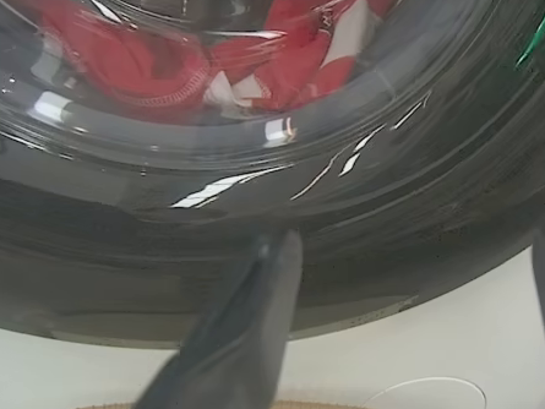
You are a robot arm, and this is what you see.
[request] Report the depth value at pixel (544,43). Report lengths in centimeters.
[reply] Pixel (544,43) sits about 25.6cm away.
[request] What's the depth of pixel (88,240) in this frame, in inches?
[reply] Maybe 13.1in.
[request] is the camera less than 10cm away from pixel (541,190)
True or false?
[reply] false
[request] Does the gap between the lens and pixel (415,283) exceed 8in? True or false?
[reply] true
